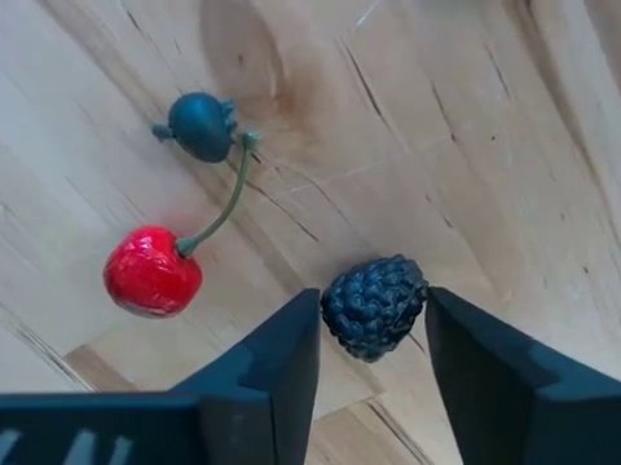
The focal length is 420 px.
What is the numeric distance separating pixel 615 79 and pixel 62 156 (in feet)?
0.432

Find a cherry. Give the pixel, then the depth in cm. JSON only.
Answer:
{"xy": [153, 273], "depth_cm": 10.3}

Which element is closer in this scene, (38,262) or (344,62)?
(344,62)

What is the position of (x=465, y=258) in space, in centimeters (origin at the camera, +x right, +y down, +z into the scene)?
(4.1, 0.7, 10.8)

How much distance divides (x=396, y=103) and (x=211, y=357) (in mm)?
94

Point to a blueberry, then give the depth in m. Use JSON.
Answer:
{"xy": [203, 123], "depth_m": 0.091}

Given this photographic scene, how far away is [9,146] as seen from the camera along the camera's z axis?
114 mm

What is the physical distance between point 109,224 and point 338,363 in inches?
3.04

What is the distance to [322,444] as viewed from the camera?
0.146 meters

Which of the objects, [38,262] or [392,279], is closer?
[392,279]

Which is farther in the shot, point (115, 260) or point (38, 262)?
point (38, 262)

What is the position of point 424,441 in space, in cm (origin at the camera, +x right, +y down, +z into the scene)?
(3.9, 7.0, 13.9)

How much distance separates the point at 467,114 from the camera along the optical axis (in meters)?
0.092

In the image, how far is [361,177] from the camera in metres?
0.103

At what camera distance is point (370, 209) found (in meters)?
0.106

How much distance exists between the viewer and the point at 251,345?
0.073m

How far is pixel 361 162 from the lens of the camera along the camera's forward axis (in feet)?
0.331

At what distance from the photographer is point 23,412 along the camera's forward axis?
0.037 m

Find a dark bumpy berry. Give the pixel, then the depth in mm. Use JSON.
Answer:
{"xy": [373, 310], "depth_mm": 98}

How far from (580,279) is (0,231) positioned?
160 mm
